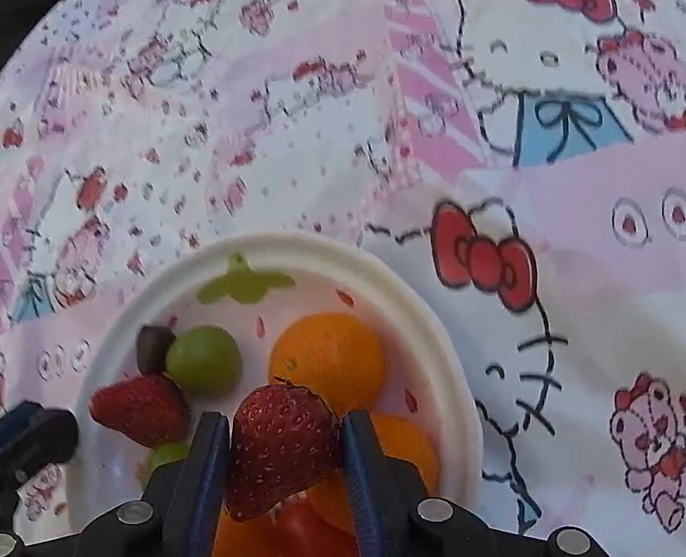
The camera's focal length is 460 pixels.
How much extra depth does the spot at pixel (572, 244) have over the large strawberry at (281, 450)? Tell me briefly. Around 3.3 cm, I think.
For this image, determine the depth of the spot at pixel (650, 194). Tell me briefly. Estimated at 13.9 cm.
The spot at pixel (368, 313) is further than the spot at pixel (263, 484) by how much? Answer in a sentence. My estimate is 6.4 cm.
